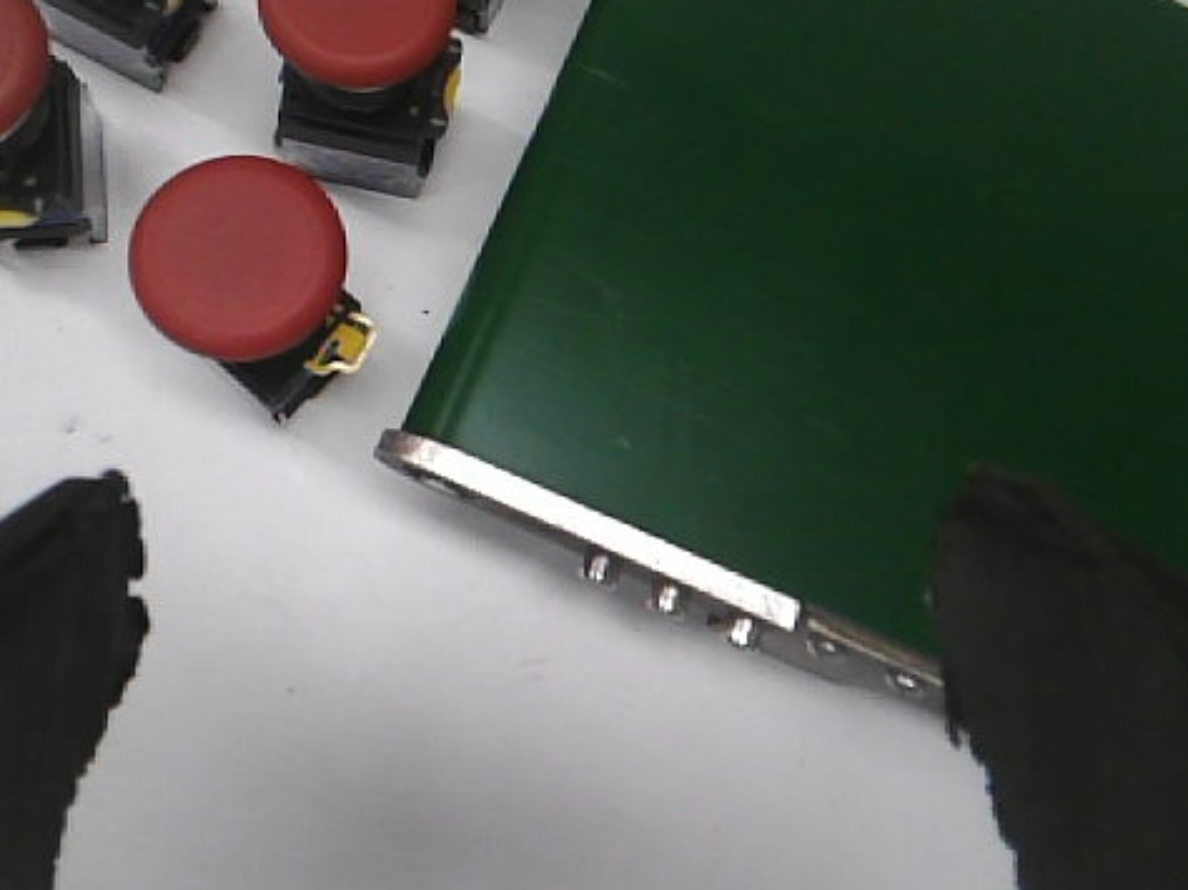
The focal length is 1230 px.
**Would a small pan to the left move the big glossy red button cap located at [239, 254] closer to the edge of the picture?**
No.

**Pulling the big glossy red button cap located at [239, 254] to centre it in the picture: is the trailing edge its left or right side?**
Left.

